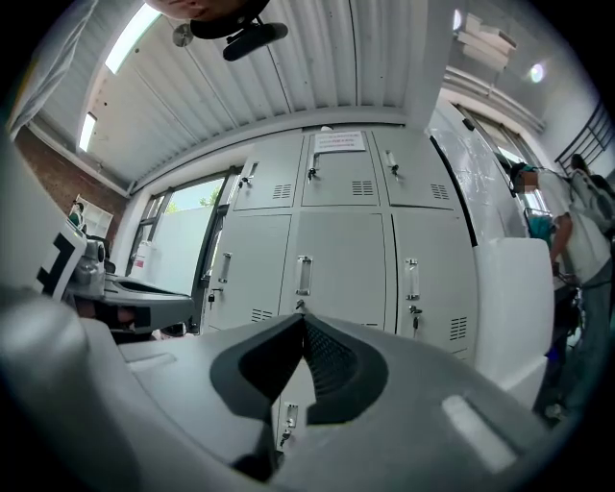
[request] Find the distance between the spot at x=223, y=139 and the camera. Report lengths in feet. Tell me briefly.
[reply] Its depth is about 4.6 ft.
[request] What's the distance to the spot at x=233, y=201 from the camera position (feet)? Tell me briefly.
[reply] Its depth is about 1.8 ft.
[request] Report the depth value at the spot at x=213, y=245. Report lengths in feet. Tell me briefly.
[reply] That's 4.8 ft.
